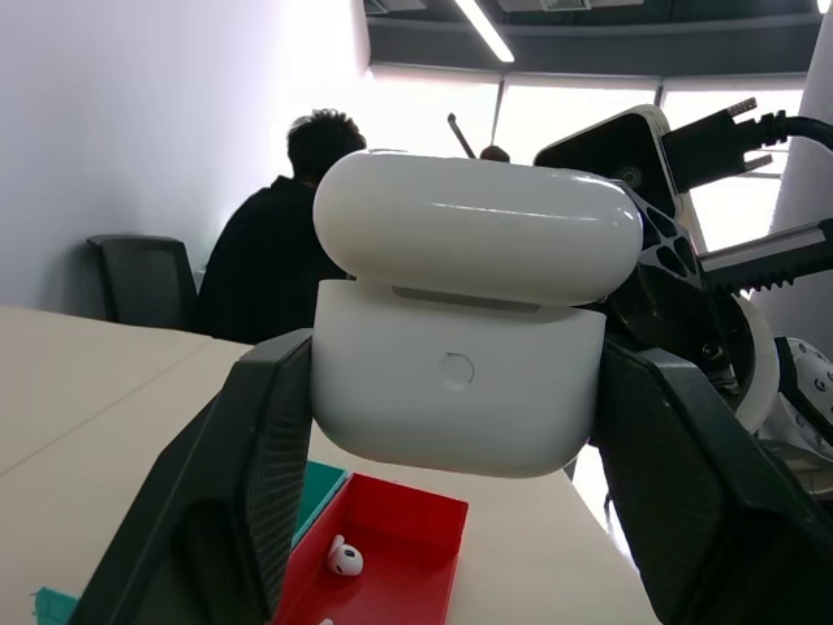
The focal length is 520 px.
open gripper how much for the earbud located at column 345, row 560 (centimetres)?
approximately 1.8 centimetres

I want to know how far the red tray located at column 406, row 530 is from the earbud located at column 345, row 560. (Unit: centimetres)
approximately 5.4 centimetres

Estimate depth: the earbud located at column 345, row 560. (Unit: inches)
approximately 11.1 inches

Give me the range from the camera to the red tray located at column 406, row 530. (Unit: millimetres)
approximately 324 millimetres

